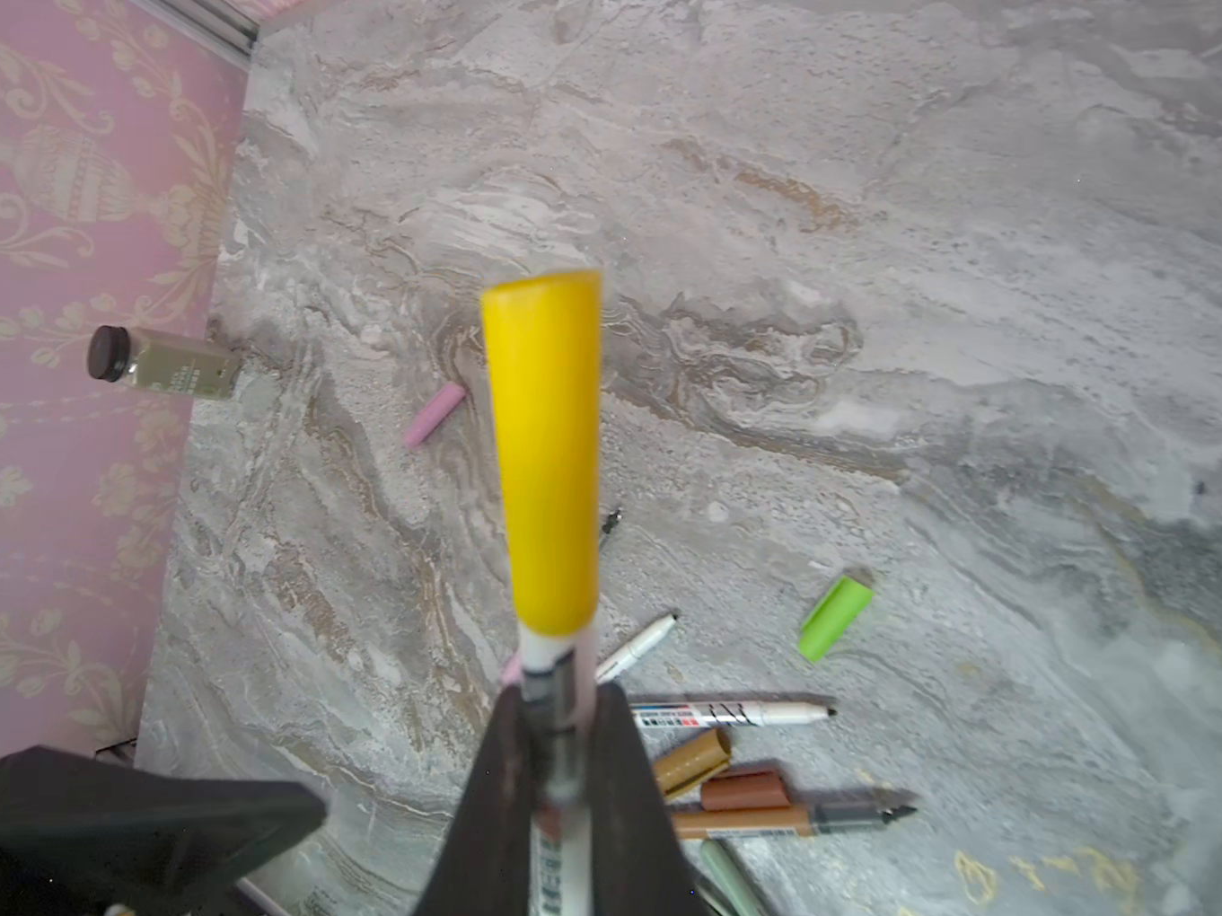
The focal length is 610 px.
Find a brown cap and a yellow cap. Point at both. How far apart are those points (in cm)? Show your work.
Brown cap: at (744, 789), depth: about 28.4 cm
Yellow cap: at (540, 314), depth: about 6.2 cm
Gap in the image plane: about 20.8 cm
Depth gap = 28.4 - 6.2 = 22.2 cm
Total distance = sqrt(gap in the image plane^2 + depth gap^2) = sqrt(20.8^2 + 22.2^2) = 30.4 cm
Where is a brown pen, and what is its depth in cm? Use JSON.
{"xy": [804, 820], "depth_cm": 26.7}
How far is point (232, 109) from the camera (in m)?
0.705
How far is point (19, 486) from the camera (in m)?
0.547
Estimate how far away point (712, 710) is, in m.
0.297
